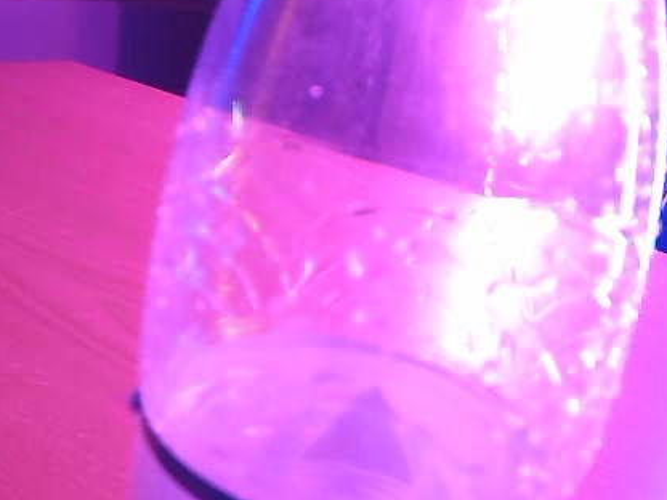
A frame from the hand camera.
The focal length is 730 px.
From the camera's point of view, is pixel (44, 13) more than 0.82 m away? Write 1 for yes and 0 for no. 1
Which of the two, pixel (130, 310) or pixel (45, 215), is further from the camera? pixel (45, 215)
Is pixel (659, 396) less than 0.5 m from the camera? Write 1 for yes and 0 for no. 1
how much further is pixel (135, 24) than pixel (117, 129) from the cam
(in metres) 1.147 m
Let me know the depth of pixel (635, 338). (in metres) 0.435 m
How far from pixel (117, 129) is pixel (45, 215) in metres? 0.224 m
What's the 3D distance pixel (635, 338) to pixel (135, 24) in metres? 1.644 m
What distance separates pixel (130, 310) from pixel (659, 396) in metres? 0.279 m
